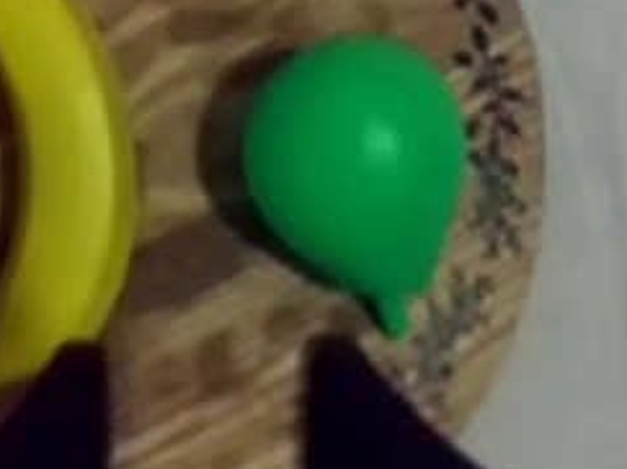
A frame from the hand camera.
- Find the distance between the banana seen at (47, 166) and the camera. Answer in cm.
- 27.7 cm
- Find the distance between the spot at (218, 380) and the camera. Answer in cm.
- 32.8 cm
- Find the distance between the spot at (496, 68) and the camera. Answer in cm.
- 35.7 cm
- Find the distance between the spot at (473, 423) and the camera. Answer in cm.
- 36.3 cm
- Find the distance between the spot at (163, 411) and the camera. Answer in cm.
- 32.1 cm
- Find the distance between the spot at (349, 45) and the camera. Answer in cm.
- 29.3 cm
